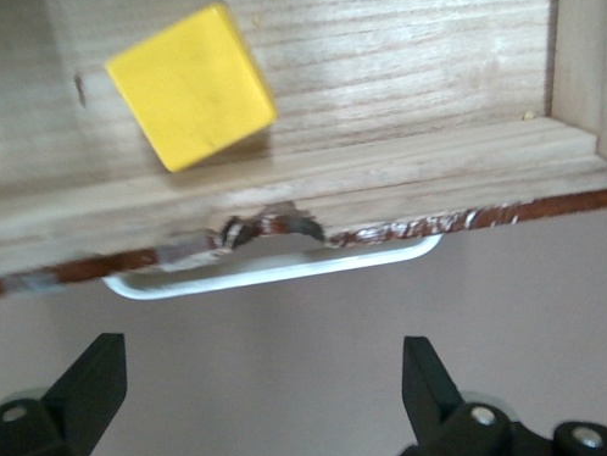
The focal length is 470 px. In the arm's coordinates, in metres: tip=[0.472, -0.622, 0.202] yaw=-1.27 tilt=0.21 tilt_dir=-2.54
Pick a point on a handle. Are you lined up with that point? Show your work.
Handle: at (266, 268)
Spot straight below the gripper: (263, 269)
Error right in the image ≈ 0.001 m
Error up in the image ≈ 0.001 m
Image right, in the arm's axes = (cos(yaw), sin(yaw)) = (cos(-1.27), sin(-1.27)) = (0.296, -0.955)
Image up, in the arm's axes = (-sin(yaw), cos(yaw)) = (0.955, 0.296)
Move = error right × image right + error up × image up = 0.001 × (0.296, -0.955) + 0.001 × (0.955, 0.296) = (0.001, -0.001) m
Goal = tip + move = (0.472, -0.622) + (0.001, -0.001) = (0.473, -0.623) m
Distance to move = √(0.001² + (-0.001)²) = 0.001 m
Lined up (within 0.02 m)? 0.001 < 0.02, so yes
